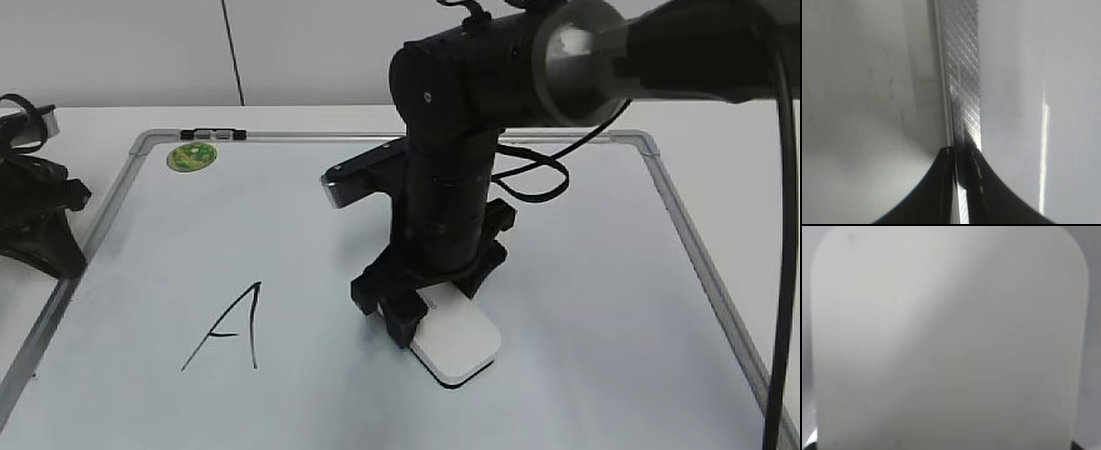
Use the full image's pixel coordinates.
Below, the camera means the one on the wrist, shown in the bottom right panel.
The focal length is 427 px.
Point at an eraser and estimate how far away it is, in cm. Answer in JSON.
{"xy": [945, 404], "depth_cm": 10.4}
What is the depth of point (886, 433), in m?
0.105
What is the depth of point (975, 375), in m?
0.102
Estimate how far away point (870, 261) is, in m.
0.096
